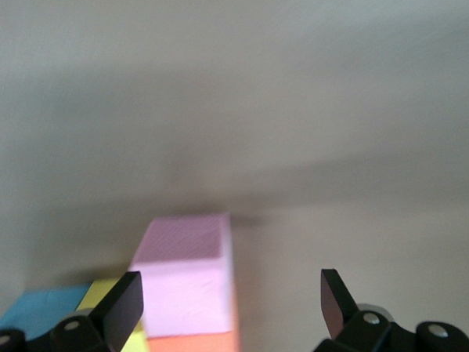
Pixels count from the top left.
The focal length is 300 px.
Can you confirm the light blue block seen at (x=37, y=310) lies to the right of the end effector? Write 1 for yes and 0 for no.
0
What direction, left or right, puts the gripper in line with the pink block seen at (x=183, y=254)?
Left
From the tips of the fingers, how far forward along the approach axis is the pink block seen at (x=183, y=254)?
1.0 inches
